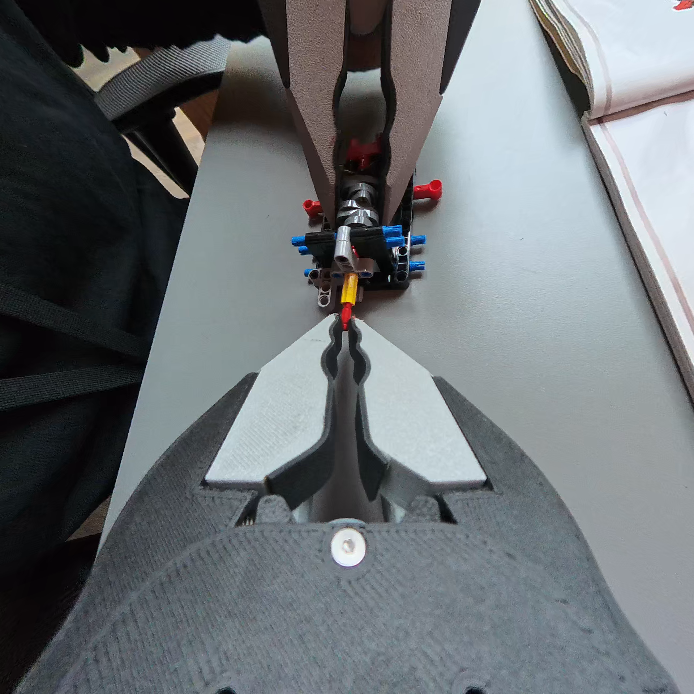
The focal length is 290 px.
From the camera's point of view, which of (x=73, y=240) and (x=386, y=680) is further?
(x=73, y=240)

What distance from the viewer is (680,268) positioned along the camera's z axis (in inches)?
4.80

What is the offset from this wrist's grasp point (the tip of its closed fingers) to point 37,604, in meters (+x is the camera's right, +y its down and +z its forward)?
(-0.205, 0.185, 0.041)

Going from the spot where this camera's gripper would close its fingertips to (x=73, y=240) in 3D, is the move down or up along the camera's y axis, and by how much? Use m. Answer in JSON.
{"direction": "up", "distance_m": 0.054}

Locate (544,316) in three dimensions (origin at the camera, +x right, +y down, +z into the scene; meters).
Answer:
(0.093, -0.014, 0.138)

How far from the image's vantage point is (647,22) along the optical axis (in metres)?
0.154

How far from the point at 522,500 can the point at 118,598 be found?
0.246 feet

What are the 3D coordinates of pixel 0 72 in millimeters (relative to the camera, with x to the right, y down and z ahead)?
(-195, -154, 164)

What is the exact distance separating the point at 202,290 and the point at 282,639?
21.4cm

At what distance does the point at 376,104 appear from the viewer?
0.703 ft

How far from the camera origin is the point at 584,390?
0.124m

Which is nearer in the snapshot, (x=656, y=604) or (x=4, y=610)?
(x=656, y=604)

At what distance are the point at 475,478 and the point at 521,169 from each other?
0.176 m

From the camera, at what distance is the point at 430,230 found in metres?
0.170

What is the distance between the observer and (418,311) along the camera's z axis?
158 millimetres

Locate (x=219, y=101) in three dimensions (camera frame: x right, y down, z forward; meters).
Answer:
(-0.122, -0.236, 0.280)

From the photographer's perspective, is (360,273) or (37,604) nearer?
(360,273)

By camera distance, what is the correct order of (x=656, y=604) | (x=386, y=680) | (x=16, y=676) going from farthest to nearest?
(x=16, y=676) → (x=656, y=604) → (x=386, y=680)

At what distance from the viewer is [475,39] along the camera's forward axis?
0.202m

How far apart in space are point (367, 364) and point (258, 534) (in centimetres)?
6.1

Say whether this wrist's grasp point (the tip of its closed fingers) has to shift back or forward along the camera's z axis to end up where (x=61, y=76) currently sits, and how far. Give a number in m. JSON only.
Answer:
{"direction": "forward", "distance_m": 0.046}

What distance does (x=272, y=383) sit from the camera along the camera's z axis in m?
0.092

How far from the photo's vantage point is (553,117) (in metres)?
0.167

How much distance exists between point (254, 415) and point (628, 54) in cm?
24.7

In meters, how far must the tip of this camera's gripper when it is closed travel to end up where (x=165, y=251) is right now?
0.194

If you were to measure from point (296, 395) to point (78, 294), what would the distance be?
19.3 centimetres

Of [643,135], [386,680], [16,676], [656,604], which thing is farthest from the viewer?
[16,676]
